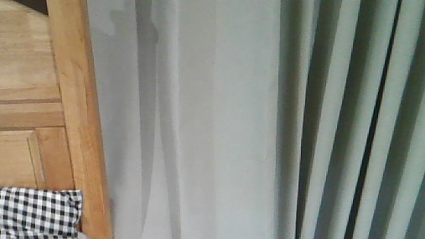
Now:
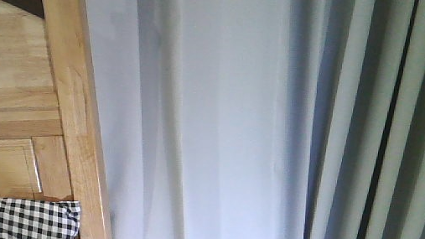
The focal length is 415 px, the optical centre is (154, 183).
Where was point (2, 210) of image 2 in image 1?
[7, 198]
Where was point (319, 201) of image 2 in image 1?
[311, 192]
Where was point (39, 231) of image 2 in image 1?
[43, 218]
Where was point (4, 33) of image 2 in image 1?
[10, 29]
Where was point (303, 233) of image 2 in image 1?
[295, 223]
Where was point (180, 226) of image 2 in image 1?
[177, 214]
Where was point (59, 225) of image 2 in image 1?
[62, 212]
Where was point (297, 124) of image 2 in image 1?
[288, 117]
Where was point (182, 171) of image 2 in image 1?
[178, 161]
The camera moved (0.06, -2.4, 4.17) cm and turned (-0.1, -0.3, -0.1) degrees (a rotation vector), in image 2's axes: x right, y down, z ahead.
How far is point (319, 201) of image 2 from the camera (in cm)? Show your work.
In image 1: (311, 192)
Lens distortion: small
Corrected for the turn = (311, 192) rotated by (0.1, 0.3, 0.1) degrees = (313, 192)
Disparity in y = 192 - 201 = -9 px, too small to triangulate
Depth by eye ≈ 106.4 cm
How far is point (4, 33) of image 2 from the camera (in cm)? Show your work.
In image 1: (10, 29)
Lens distortion: small
Corrected for the turn = (10, 29) rotated by (0.1, 0.3, 0.1) degrees = (13, 28)
Disparity in x = 13 - 4 = 9 px, too small to triangulate
Depth by eye ≈ 74.9 cm
